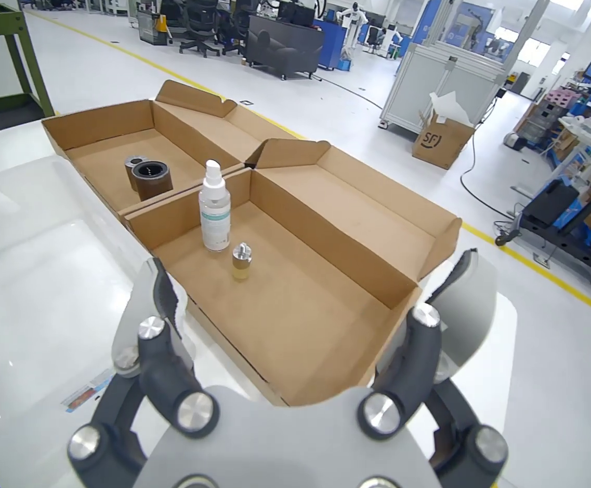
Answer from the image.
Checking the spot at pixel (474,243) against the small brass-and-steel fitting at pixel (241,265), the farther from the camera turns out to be the spot at pixel (474,243).
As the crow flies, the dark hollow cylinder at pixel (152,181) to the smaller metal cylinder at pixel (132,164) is 82 mm.
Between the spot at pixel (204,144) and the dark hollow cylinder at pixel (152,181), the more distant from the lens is the spot at pixel (204,144).
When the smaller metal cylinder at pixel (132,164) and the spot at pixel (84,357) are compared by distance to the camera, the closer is the spot at pixel (84,357).
